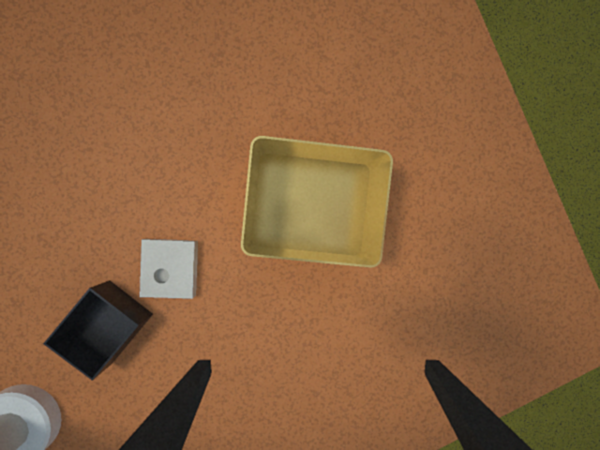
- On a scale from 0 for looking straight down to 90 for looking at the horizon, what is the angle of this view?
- Approx. 3°
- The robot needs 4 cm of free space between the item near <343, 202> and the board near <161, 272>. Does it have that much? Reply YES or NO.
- YES
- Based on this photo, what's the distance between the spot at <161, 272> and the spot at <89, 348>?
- Approx. 13 cm
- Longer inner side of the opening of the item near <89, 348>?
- Approx. 8 cm
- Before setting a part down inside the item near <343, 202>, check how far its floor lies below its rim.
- Approx. 8 cm
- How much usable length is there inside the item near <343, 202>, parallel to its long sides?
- Approx. 14 cm
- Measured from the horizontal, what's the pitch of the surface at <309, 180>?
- Approx. 0°
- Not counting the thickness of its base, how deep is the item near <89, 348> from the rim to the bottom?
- Approx. 4 cm
